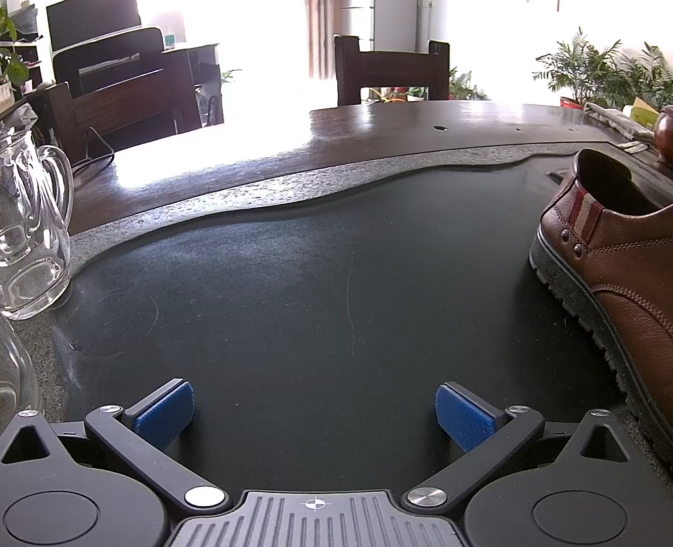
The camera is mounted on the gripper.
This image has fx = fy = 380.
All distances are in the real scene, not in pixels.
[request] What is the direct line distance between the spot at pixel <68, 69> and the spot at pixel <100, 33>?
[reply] Looks like 89.9 centimetres.
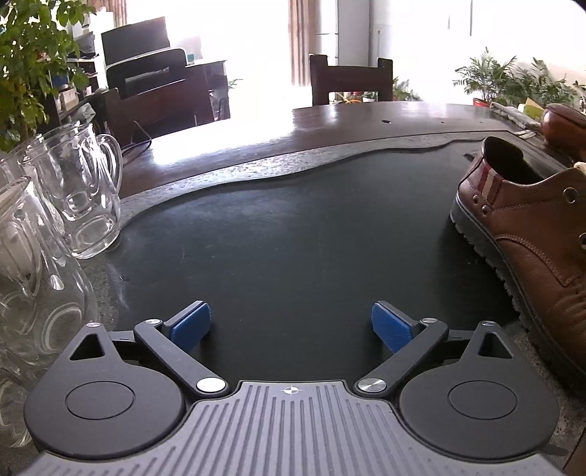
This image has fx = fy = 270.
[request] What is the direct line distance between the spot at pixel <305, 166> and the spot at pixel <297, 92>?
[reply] Looks like 359.2 centimetres.
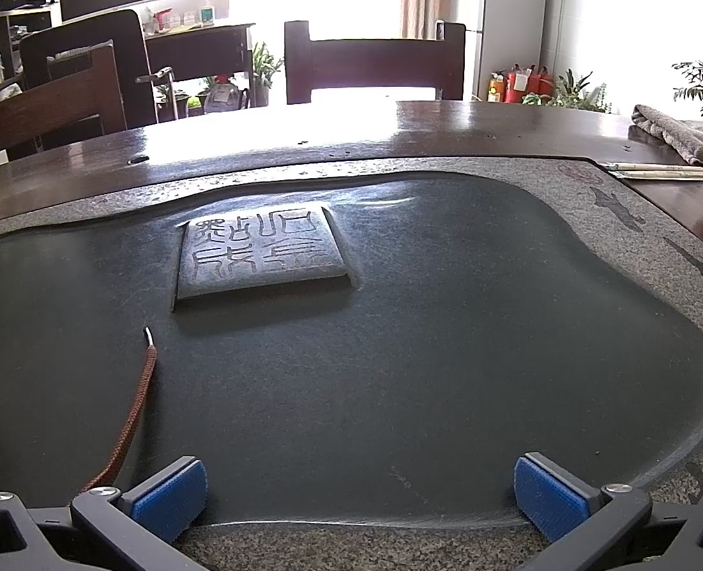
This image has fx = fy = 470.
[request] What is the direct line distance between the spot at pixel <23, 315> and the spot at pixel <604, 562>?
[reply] Looks like 29.7 centimetres.
